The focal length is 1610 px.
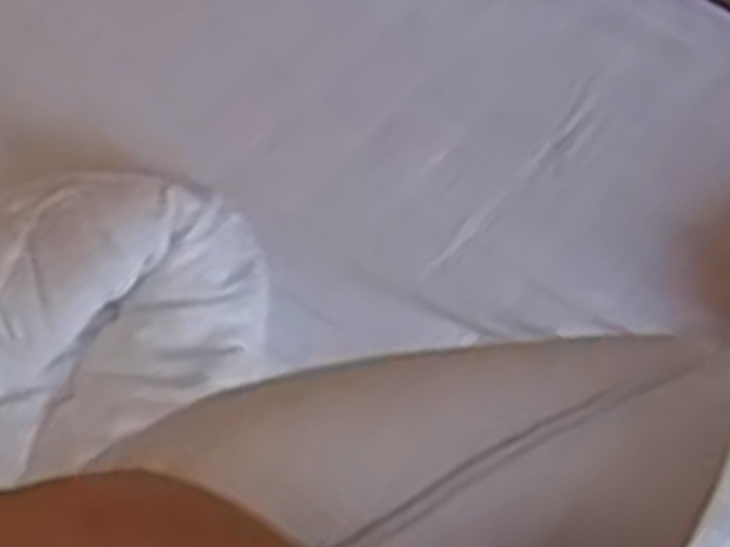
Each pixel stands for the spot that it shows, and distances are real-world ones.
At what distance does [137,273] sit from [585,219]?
0.33 metres

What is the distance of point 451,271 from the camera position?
120.6cm

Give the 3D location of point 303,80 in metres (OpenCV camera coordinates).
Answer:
(-0.048, -0.153, 1.287)

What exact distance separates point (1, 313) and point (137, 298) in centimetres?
9.3

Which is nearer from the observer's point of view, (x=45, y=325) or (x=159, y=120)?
(x=45, y=325)

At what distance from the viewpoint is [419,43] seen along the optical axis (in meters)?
1.28

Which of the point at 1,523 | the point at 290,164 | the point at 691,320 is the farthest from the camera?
the point at 290,164

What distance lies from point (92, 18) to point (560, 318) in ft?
1.53

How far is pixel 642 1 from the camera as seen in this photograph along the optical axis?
1313 mm

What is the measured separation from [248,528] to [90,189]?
33.63 inches

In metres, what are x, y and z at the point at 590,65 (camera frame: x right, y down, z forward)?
(0.181, -0.167, 1.280)

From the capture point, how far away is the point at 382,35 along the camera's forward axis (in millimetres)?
1291

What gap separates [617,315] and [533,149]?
0.18m

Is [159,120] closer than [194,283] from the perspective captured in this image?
No

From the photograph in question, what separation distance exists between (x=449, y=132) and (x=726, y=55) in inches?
9.20

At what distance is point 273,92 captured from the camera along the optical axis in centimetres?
128.6

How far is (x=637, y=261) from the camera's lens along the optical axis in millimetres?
1188

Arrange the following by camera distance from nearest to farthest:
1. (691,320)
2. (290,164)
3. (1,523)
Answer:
(1,523), (691,320), (290,164)

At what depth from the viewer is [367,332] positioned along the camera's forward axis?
46.61 inches

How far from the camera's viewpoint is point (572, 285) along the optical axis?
1181 millimetres

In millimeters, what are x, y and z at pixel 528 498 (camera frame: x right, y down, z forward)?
(40, 55, 394)

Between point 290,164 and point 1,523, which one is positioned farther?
point 290,164

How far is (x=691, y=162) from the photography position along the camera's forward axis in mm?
1213
